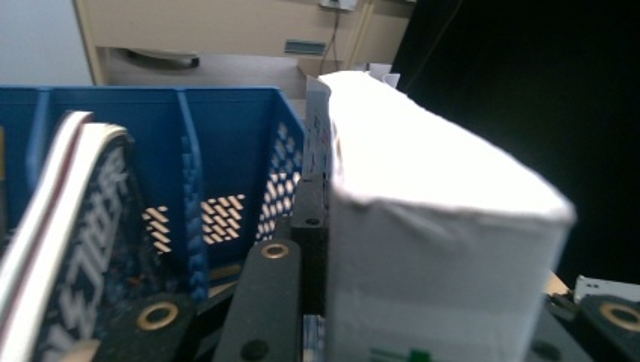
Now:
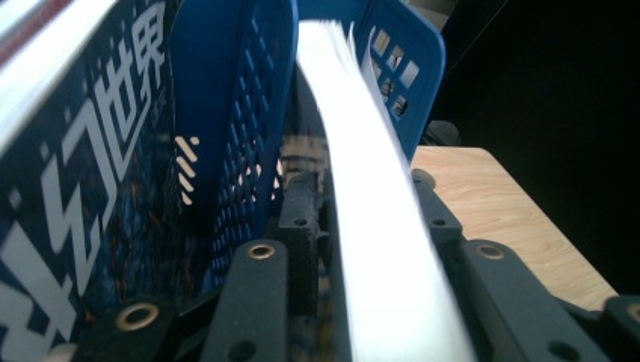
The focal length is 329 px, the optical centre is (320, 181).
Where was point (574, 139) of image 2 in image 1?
[535, 126]
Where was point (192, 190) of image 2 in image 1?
[169, 241]
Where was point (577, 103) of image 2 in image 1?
[534, 93]
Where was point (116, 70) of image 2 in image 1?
[93, 212]
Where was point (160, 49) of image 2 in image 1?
[123, 170]
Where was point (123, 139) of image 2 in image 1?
[102, 247]
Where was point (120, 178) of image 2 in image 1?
[103, 271]
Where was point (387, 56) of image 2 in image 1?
[286, 141]
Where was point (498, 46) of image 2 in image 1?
[459, 44]
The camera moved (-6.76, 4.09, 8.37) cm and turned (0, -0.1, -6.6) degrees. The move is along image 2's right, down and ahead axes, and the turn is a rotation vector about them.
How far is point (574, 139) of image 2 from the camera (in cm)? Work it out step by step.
Same point in image 1: (535, 126)
Lens distortion: small
Corrected for the turn = (535, 126) rotated by (0, 0.1, 6.6) degrees = (541, 151)
Parallax in x = 541 - 574 = -33 px
Pixels from centre = 541 - 320 = 221 px
Depth = (focal length * move right - pixels from centre * move ahead) / parallax = (329 * (-6.76) - 221 * 8.37) / (-33) = (-2224.04 - 1849.77) / (-33) = -4073.81 / (-33) = 123.4 cm
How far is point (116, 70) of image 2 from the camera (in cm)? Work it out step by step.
Same point in image 1: (93, 212)
Lens distortion: small
Corrected for the turn = (93, 212) rotated by (0, 0.1, 6.6) degrees = (92, 186)
Parallax in y = 186 - 70 = 116 px
Pixels from centre = 186 - 181 = 5 px
Depth = (focal length * move down - pixels from centre * move ahead) / parallax = (329 * 4.09 - 5 * 8.37) / 116 = (1345.61 - 41.85) / 116 = 1303.76 / 116 = 11.2 cm
